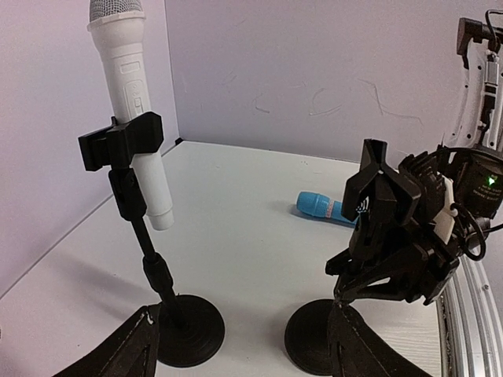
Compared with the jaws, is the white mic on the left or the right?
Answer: left
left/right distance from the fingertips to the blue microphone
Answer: right 5.1in
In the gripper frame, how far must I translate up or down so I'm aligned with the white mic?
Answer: up 5.1in
